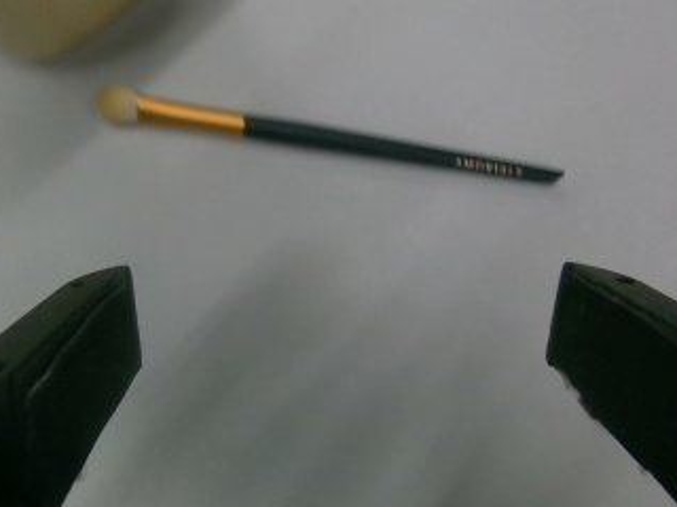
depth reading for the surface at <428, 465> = 5.8 inches.
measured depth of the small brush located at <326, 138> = 6.1 inches.
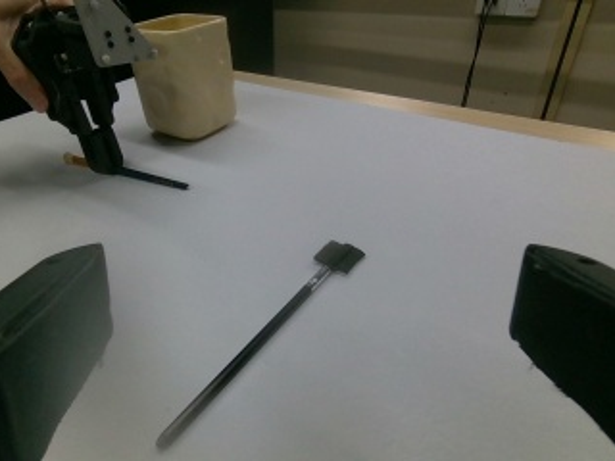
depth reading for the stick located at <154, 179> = 14.4 inches.
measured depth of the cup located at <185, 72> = 15.3 inches.
